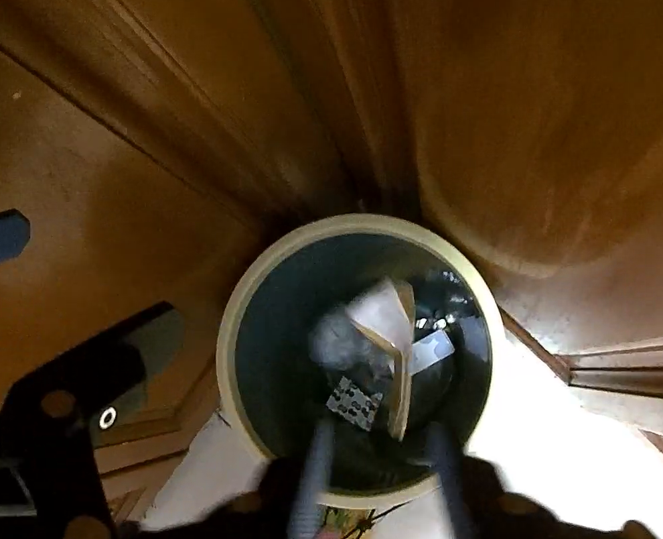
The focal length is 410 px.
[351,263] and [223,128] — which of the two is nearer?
[223,128]

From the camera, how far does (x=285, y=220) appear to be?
1.259 feet

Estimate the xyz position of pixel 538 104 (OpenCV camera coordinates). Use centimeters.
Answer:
(6.4, -5.5, 11.3)

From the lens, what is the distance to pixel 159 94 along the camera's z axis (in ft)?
0.629

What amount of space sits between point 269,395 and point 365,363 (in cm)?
15.9

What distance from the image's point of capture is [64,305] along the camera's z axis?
0.725 ft

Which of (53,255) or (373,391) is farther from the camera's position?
(373,391)

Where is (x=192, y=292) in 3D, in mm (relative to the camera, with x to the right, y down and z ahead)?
(-119, 17, 338)

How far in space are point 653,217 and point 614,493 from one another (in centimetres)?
51.9

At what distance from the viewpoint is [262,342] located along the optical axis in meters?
0.391

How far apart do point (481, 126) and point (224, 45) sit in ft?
0.468

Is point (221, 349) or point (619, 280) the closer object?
point (619, 280)

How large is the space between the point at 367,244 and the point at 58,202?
0.252 m

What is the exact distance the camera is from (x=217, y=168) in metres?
0.271

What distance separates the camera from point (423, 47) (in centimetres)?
13.5

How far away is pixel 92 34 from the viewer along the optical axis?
137 millimetres

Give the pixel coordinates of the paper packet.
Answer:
[388, 327]

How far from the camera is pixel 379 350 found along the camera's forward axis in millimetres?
502

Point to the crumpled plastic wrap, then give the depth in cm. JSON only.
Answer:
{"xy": [334, 340], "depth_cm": 50.5}
